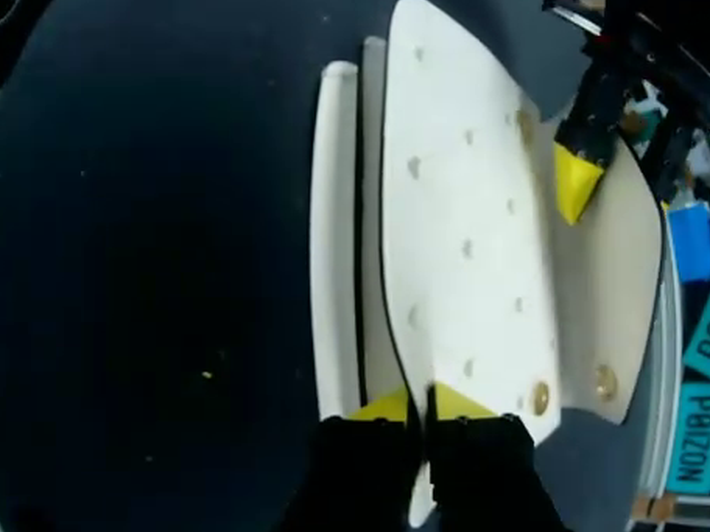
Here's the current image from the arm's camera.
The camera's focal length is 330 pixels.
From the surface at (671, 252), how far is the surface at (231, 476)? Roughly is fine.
921 mm
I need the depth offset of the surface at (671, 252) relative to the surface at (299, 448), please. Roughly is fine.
403 mm
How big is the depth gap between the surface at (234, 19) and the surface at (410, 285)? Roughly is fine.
28 mm
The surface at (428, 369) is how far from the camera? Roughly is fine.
104 mm
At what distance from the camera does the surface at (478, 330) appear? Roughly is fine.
122 mm
